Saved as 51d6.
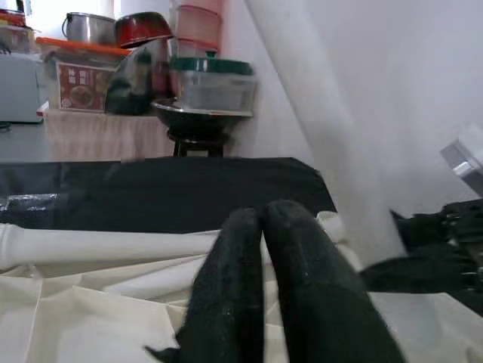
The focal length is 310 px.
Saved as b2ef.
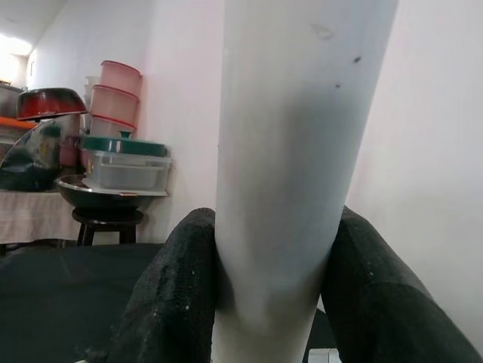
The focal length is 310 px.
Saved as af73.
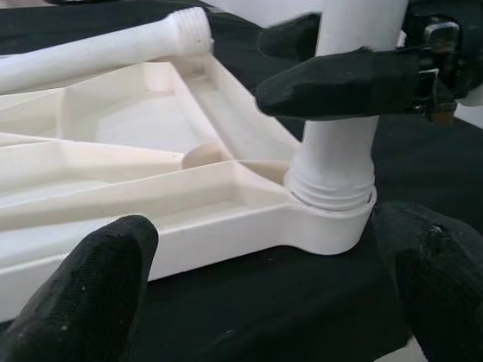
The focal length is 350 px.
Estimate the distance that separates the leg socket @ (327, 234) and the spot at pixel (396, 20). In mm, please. 117
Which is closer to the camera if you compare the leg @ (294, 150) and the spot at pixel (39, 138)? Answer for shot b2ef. leg @ (294, 150)
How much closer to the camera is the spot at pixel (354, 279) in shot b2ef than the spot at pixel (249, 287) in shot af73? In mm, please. 130
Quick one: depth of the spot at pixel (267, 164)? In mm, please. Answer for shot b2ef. 59
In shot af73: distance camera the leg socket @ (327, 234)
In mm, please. 206
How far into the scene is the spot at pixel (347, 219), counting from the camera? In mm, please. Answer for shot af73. 200
